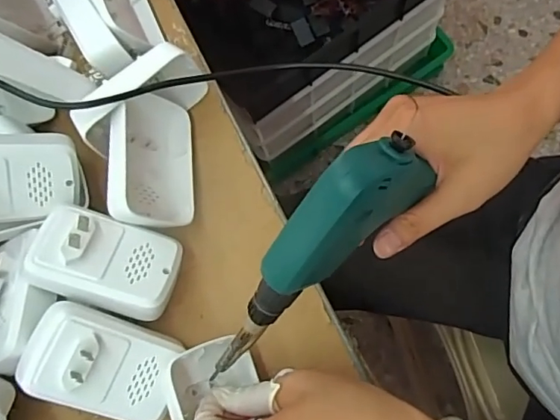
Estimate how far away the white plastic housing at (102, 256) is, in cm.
34.0
